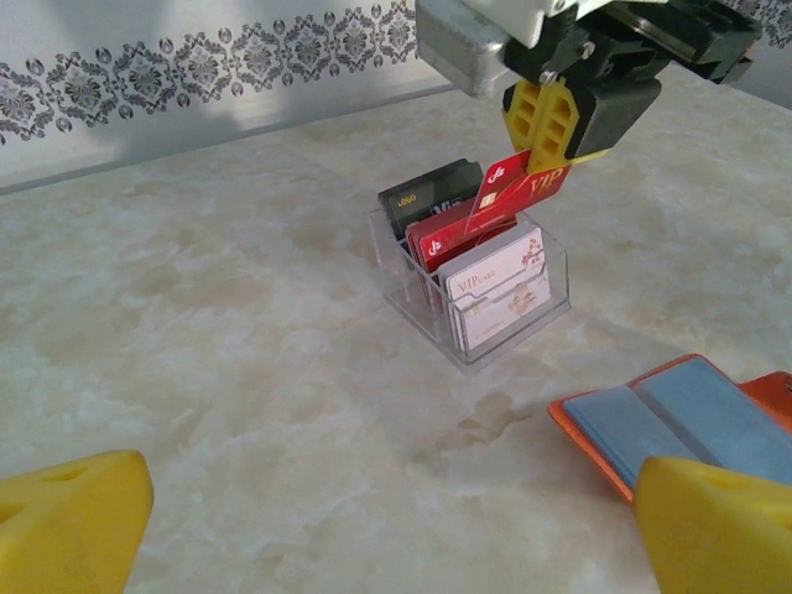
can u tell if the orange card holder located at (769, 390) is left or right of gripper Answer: right
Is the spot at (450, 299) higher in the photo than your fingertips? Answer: yes
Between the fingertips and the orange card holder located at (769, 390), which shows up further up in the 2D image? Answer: the orange card holder located at (769, 390)
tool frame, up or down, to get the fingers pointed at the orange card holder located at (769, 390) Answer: down
